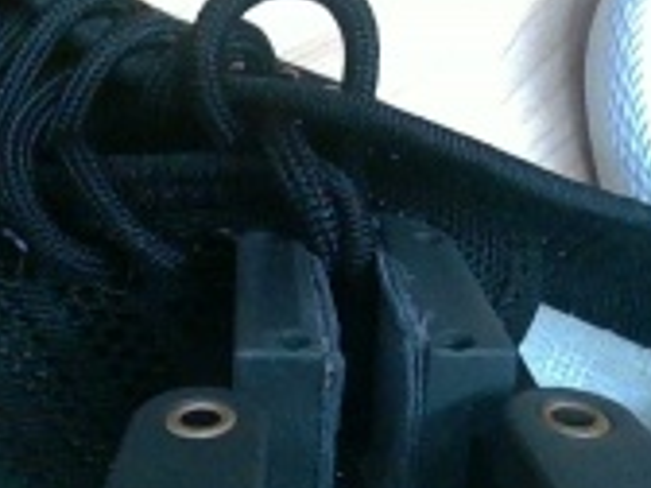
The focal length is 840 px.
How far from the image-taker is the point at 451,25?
0.240 metres

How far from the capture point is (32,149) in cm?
12.4

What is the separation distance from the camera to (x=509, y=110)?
0.765 feet

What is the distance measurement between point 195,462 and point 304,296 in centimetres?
2.8

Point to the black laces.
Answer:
(79, 118)

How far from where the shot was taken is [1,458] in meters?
0.144

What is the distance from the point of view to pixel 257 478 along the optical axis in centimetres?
6.6

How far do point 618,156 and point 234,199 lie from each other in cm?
12.6

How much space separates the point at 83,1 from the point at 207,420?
0.081 m

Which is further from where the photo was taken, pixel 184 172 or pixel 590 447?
pixel 184 172

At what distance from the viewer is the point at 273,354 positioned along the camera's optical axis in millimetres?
80

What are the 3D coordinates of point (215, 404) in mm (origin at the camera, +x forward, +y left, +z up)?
(75, 10, -14)

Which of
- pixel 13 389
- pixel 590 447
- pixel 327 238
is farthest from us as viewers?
pixel 13 389

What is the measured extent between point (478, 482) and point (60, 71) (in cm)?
8.7

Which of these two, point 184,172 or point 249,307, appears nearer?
point 249,307

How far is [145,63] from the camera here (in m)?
0.127

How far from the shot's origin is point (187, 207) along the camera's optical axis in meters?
0.120

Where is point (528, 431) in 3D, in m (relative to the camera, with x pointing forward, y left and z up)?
(0.073, -0.017, -0.016)
